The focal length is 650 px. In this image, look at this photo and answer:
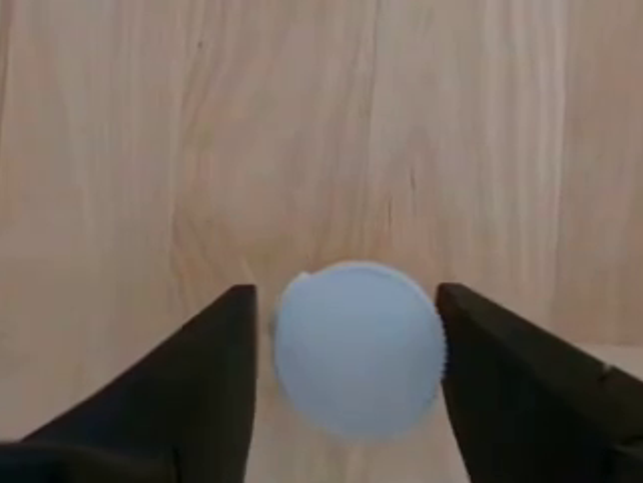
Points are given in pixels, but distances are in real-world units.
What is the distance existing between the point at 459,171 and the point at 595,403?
0.096m

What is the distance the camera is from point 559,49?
157 millimetres

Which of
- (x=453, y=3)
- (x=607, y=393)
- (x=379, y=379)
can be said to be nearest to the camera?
(x=607, y=393)

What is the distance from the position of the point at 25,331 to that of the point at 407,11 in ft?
0.406

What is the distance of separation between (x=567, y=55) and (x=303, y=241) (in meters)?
0.078

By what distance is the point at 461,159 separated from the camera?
15.7 cm

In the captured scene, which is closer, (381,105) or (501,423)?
(501,423)

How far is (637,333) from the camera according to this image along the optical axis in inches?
6.21

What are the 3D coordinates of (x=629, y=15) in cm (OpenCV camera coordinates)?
(7.4, -5.5, 15.6)

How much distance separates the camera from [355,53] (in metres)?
0.157

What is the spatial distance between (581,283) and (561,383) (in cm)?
9.3

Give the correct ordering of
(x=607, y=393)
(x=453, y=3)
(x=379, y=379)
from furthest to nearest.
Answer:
(x=453, y=3) → (x=379, y=379) → (x=607, y=393)

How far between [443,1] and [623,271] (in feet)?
0.255

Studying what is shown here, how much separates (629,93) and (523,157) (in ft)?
0.097

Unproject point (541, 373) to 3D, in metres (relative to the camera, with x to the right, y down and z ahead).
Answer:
(0.024, 0.015, 0.074)

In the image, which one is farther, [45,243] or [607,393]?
[45,243]

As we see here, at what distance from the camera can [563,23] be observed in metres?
0.157

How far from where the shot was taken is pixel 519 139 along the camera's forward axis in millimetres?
157

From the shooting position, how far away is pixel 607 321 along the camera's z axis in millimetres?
158

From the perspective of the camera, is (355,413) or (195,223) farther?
(195,223)

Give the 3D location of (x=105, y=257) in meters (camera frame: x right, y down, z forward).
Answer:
(-0.054, 0.004, 0.158)

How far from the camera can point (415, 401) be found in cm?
9.7

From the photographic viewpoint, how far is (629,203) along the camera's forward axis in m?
0.157
